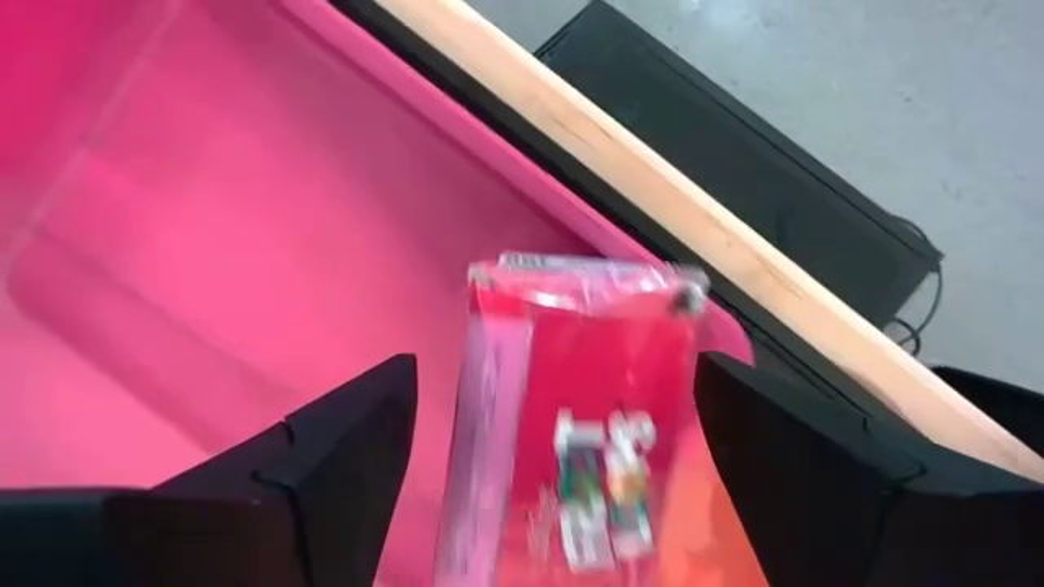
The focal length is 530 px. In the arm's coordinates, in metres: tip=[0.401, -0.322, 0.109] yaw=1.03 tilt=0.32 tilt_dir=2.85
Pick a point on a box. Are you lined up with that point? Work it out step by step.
Box: pixel (591, 406)
Where the gripper would land: (568, 381)
Offset right in the image ≈ 0.004 m
Offset up in the image ≈ -0.001 m
Image right, in the arm's axes = (cos(yaw), sin(yaw)) = (cos(1.03), sin(1.03)) = (0.515, 0.857)
Image up, in the arm's axes = (-sin(yaw), cos(yaw)) = (-0.857, 0.515)
Move = offset right × image right + offset up × image up = 0.004 × (0.515, 0.857) + (-0.001) × (-0.857, 0.515) = (0.003, 0.003) m
Goal = tip + move = (0.401, -0.322) + (0.003, 0.003) = (0.404, -0.319) m
Distance to move = √(0.003² + 0.003²) = 0.004 m
Lined up (within 0.02 m)? 0.004 < 0.02, so yes
